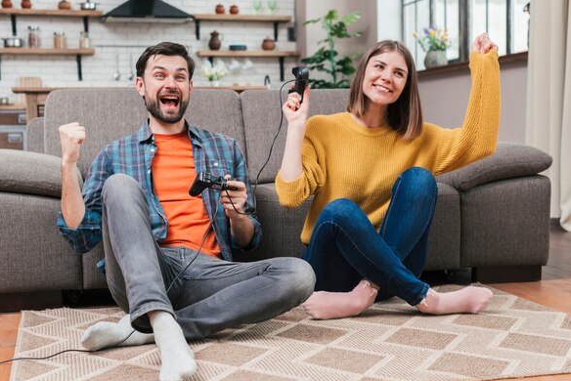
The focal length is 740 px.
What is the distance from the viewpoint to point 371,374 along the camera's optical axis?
5.36ft

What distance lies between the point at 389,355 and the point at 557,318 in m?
0.62

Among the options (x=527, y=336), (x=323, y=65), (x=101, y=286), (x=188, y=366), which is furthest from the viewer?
(x=323, y=65)

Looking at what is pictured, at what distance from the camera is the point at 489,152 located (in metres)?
2.18

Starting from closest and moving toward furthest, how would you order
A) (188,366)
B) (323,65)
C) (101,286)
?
(188,366) < (101,286) < (323,65)

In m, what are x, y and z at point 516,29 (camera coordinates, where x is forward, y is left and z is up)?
(4.98, -1.55, 1.08)

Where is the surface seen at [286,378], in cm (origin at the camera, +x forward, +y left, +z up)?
(161, 0, -41)

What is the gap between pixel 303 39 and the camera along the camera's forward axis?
7.44 m

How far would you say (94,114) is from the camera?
2864mm

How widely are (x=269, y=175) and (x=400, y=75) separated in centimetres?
95

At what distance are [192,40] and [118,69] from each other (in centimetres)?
79

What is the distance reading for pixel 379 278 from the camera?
2054 mm

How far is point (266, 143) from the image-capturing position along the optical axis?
3.04m

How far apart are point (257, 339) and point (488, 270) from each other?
113cm

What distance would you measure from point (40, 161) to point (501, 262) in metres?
1.64

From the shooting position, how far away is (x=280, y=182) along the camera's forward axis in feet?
6.91

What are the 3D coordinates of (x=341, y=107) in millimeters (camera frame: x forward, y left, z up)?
(3156, -238, 350)

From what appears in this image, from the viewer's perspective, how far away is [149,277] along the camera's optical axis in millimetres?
1696

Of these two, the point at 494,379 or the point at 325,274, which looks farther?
the point at 325,274

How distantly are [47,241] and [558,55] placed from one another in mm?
3044

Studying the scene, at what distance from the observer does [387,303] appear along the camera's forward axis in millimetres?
2332

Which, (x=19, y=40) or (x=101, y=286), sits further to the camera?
(x=19, y=40)

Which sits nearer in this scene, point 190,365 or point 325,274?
point 190,365
